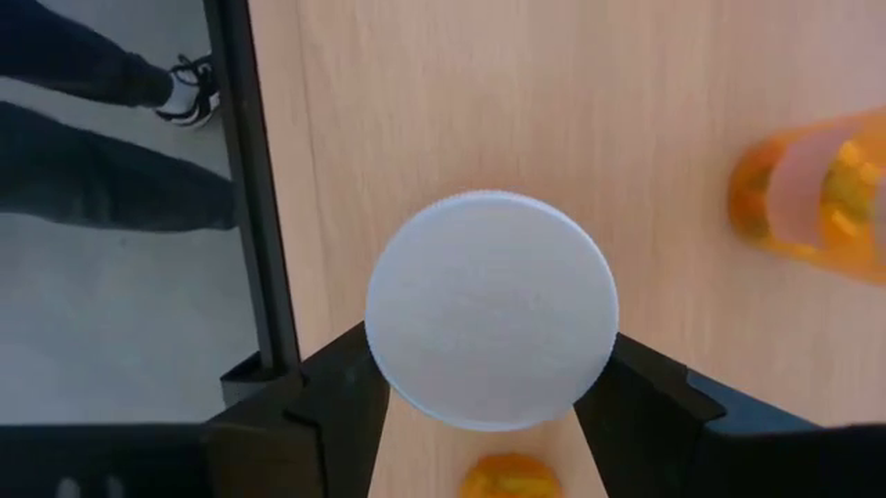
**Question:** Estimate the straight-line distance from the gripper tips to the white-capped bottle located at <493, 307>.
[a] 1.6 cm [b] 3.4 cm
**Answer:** b

